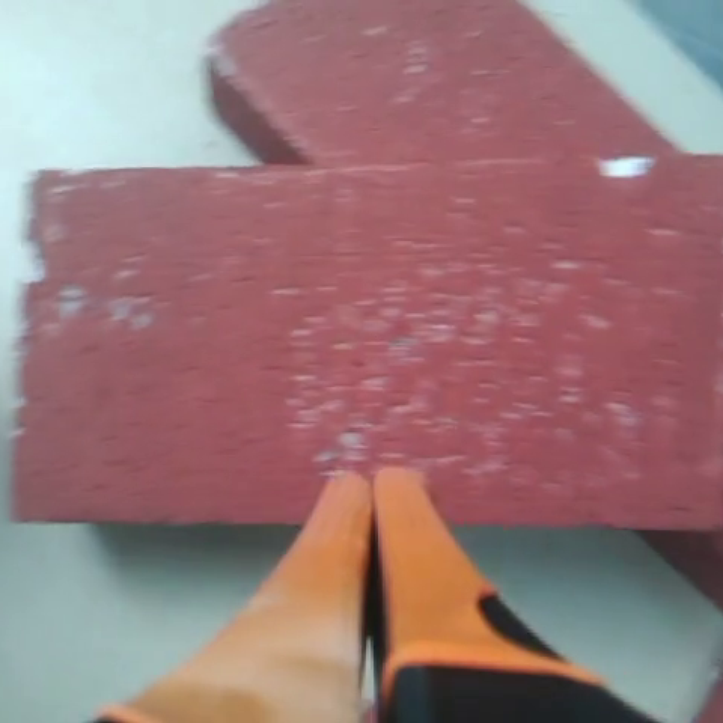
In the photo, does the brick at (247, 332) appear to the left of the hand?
Yes
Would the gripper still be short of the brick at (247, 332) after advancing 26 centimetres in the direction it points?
No
